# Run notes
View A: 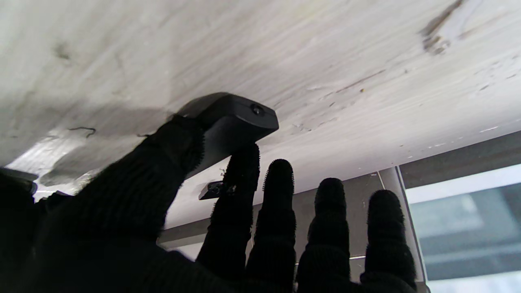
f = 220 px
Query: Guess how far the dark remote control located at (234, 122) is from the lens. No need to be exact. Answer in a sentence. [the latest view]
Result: The z-distance from the camera to the dark remote control located at (234, 122) is 4 in.
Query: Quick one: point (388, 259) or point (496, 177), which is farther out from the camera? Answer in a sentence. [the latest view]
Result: Given point (496, 177) and point (388, 259), the farther one from the lens is point (496, 177).
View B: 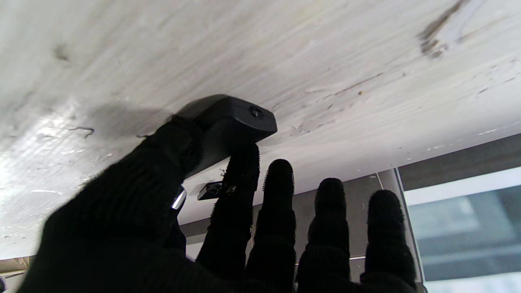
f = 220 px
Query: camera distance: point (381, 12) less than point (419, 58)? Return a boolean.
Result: True
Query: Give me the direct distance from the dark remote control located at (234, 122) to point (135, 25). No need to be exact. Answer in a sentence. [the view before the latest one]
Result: In the real scene, the dark remote control located at (234, 122) and point (135, 25) are separated by 2 in, point to point.
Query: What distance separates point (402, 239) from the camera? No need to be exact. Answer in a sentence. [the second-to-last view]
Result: Relative to the camera, point (402, 239) sits at a depth of 4 in.
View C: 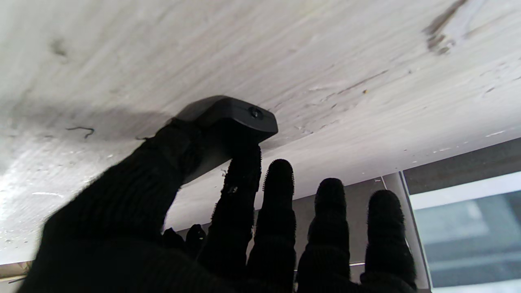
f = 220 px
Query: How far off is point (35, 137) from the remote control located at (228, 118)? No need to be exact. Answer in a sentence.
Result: Going straight from the remote control located at (228, 118) to point (35, 137) covers 3 in.
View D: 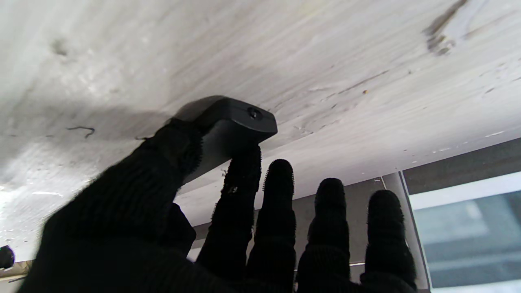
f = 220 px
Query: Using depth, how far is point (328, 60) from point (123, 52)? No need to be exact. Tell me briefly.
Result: Straight-line distance, point (328, 60) to point (123, 52): 3 in.
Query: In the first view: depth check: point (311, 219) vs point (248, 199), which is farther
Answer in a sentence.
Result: Between point (311, 219) and point (248, 199), the one lying at greater depth is point (311, 219).
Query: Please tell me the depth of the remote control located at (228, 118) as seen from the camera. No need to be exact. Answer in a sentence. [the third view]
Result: The camera's distance to the remote control located at (228, 118) comes out to 4 in.
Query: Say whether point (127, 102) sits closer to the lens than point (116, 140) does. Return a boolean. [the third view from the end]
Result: True
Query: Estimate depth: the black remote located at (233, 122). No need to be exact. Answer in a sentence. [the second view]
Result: The z-distance from the camera to the black remote located at (233, 122) is 4 in.
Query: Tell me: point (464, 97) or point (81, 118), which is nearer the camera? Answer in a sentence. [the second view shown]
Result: The nearer to the camera, of point (464, 97) and point (81, 118), is point (81, 118).
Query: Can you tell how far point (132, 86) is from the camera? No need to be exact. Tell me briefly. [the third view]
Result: The camera is separated from point (132, 86) by 3 in.
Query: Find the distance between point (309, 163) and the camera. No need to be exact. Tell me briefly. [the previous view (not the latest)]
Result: In camera coordinates, point (309, 163) has a depth of 9 in.
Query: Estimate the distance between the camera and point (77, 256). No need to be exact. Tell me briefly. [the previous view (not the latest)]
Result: The camera sees point (77, 256) at a depth of 2 in.
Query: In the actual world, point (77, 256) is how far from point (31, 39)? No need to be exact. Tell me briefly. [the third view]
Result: Point (77, 256) and point (31, 39) are 2 in apart.
